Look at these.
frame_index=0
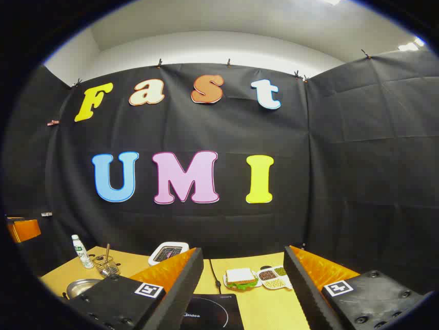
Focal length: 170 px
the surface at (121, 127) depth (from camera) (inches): 37
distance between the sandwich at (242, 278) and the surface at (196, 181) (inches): 25
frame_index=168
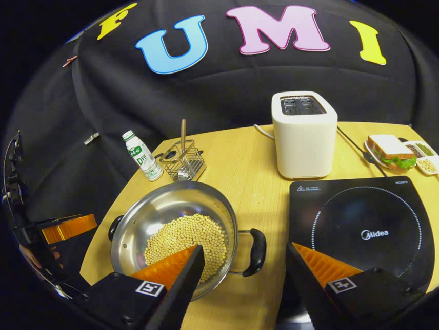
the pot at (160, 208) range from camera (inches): 14
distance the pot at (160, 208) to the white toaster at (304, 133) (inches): 14
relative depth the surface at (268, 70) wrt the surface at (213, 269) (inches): 13
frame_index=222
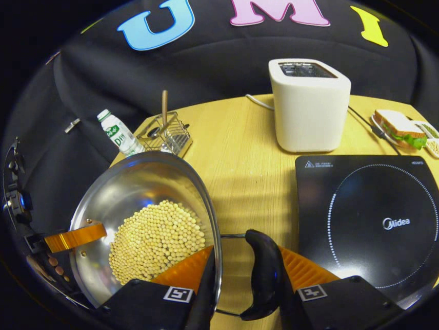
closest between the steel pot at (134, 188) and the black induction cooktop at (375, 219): black induction cooktop
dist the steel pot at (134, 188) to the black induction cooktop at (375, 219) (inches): 14
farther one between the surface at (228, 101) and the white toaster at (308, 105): surface at (228, 101)
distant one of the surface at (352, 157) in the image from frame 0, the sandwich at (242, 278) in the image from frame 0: surface at (352, 157) in the image from frame 0
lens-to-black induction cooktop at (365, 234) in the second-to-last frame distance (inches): 6
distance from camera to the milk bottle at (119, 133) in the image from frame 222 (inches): 15
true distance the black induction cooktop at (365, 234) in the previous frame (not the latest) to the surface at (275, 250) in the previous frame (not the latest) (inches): 6
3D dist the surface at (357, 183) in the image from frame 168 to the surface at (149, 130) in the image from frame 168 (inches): 39
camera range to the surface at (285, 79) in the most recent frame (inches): 8
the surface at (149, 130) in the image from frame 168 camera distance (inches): 35
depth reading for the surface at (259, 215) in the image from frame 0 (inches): 38
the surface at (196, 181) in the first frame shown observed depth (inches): 37
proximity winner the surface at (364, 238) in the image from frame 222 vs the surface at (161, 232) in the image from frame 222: surface at (364, 238) in the image from frame 222
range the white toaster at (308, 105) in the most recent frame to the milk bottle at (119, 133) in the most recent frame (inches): 17
